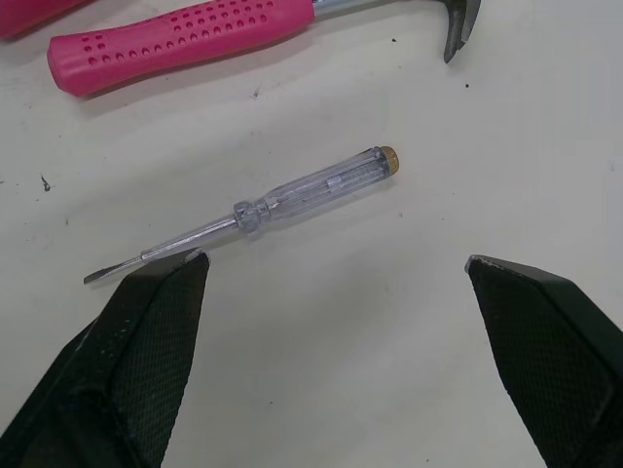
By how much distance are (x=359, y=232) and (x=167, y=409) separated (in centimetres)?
10.1

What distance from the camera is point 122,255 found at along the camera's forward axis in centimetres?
13.9

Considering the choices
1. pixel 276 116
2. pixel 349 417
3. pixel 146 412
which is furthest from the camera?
pixel 276 116

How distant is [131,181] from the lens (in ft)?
0.468

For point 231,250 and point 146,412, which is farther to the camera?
point 231,250

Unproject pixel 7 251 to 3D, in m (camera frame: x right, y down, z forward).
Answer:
(-0.110, 0.005, 0.134)

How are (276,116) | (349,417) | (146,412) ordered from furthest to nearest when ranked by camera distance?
(276,116) > (349,417) > (146,412)

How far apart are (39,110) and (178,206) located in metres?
0.062

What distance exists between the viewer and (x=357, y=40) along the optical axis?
160 millimetres

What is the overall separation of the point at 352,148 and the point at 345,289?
5.7cm

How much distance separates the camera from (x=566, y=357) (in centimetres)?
6.5

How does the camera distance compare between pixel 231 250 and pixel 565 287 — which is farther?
pixel 231 250

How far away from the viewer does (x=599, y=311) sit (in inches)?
2.60

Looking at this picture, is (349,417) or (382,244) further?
(382,244)

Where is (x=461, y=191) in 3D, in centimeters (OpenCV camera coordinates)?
(6.3, -1.9, 16.1)

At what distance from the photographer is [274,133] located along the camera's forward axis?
0.500 feet

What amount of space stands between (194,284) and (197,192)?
0.066 m

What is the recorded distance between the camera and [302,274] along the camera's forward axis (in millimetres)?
148

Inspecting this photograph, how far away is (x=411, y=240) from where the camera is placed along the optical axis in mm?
156

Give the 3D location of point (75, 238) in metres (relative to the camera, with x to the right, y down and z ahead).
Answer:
(-0.088, 0.001, 0.138)

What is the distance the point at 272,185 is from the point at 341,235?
3.4cm

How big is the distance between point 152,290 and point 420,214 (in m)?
0.116

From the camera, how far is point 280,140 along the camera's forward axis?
15.2 cm
